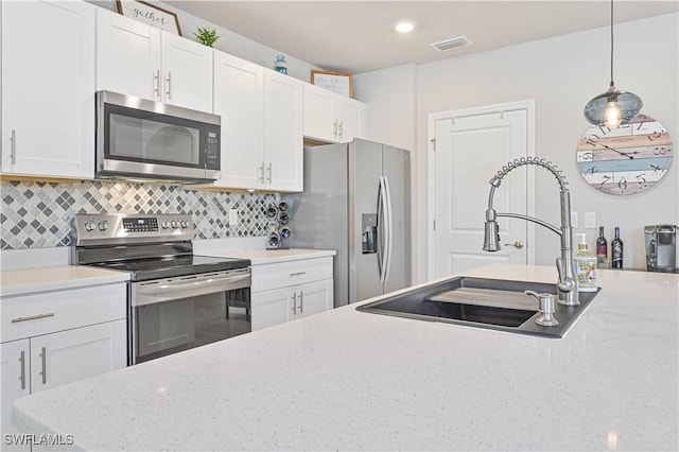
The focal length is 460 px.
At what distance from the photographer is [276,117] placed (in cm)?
343

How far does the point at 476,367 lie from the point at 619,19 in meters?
3.42

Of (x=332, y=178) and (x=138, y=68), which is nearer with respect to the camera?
(x=138, y=68)

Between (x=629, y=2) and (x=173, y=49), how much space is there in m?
2.90

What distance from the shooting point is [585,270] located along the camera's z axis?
5.51 feet

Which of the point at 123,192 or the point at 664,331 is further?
the point at 123,192

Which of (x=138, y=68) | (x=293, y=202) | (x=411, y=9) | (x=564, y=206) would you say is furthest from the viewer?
(x=293, y=202)

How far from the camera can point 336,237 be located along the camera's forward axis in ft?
11.5

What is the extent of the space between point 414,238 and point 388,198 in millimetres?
623

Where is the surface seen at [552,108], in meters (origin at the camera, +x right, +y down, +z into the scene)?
(1.66, -0.91, 3.61)

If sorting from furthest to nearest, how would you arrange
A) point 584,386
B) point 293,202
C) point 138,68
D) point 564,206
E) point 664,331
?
point 293,202 > point 138,68 > point 564,206 > point 664,331 > point 584,386

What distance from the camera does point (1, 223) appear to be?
2262mm

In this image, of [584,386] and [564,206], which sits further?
[564,206]

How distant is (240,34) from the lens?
355cm

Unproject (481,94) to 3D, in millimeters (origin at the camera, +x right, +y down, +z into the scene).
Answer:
(1201, -1111, 3934)

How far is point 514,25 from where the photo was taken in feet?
11.1

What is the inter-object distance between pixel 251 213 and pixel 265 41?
1369mm

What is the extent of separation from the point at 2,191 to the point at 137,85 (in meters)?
0.85

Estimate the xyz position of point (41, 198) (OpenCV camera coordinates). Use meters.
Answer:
(-1.55, -0.14, 2.41)

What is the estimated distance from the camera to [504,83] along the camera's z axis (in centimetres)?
383

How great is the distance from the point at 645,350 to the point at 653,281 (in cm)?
117

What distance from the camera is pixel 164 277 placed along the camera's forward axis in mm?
2285

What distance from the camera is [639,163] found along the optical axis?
10.7 ft
